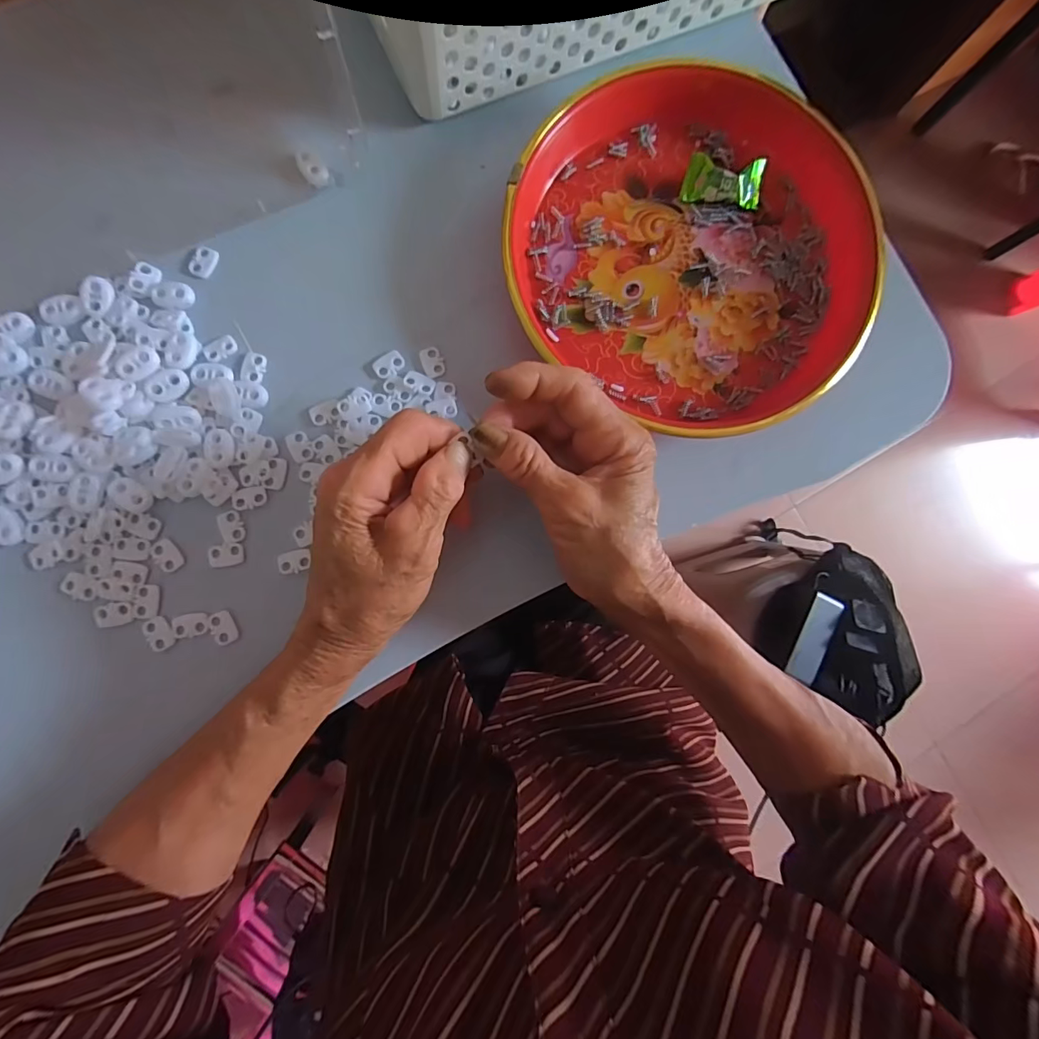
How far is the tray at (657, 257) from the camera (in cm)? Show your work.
Edge pixels: (501, 247), (886, 250)
Physical size ≈ 23.1 cm
Size in pixels = √((886 - 501)² + (250 - 247)²) = 385 px
Focal length ≈ 470 px
Distance from the camera = focal length × physical size / size in pixels = 470 × 23.1 / 385 = 28.2 cm
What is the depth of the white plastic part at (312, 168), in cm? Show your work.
Edge pixels: (295, 154), (328, 184)
Physical size ≈ 2.7 cm
Size in pixels = √((328 - 295)² + (184 - 154)²) = 45 px
Distance from the camera = focal length × physical size / size in pixels = 470 × 2.7 / 45 = 28.2 cm
